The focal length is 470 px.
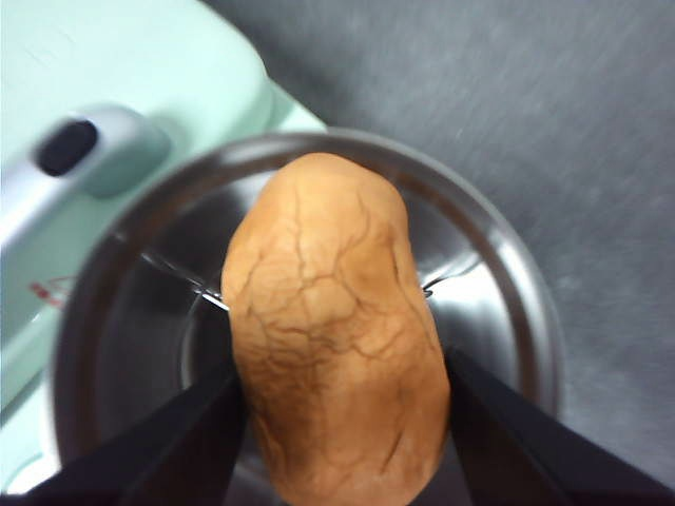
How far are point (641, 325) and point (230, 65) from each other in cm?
28.5

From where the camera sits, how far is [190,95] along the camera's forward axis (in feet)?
0.675

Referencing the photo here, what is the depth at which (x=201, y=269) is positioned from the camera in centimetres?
18.1

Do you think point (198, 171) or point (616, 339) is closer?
point (198, 171)

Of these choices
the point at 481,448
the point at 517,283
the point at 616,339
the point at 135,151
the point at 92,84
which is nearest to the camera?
the point at 481,448

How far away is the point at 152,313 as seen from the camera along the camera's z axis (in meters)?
0.170

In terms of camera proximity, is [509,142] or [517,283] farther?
[509,142]

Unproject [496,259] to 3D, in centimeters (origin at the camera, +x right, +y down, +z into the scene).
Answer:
(4.9, 0.3, 15.5)

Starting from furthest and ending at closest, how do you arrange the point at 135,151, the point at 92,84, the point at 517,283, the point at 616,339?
1. the point at 616,339
2. the point at 92,84
3. the point at 135,151
4. the point at 517,283

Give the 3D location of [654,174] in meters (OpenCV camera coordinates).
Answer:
(0.205, -0.051, 0.317)

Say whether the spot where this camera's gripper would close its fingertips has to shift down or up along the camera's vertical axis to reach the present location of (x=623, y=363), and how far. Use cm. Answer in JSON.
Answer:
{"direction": "down", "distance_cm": 4.0}

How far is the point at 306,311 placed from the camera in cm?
9.1

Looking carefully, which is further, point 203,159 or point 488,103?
point 488,103

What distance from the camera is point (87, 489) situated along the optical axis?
6.7cm

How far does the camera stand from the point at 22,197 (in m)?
0.156

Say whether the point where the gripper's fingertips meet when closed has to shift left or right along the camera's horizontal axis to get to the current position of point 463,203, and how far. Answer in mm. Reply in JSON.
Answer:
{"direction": "right", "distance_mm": 37}

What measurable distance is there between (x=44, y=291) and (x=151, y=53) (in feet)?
0.357

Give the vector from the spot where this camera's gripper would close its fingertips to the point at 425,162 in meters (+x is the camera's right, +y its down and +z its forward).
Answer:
(0.025, -0.058, 0.031)

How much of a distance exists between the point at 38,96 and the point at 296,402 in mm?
185

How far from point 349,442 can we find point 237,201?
10.2 centimetres

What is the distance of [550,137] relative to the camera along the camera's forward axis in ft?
1.034

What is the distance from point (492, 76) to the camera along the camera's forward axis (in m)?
0.319

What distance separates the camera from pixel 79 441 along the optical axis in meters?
0.142

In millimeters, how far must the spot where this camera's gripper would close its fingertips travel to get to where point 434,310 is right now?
72

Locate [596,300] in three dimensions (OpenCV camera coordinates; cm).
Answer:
(15.8, 3.1, 30.1)

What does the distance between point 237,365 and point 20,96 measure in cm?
17.4

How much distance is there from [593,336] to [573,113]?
5.80 inches
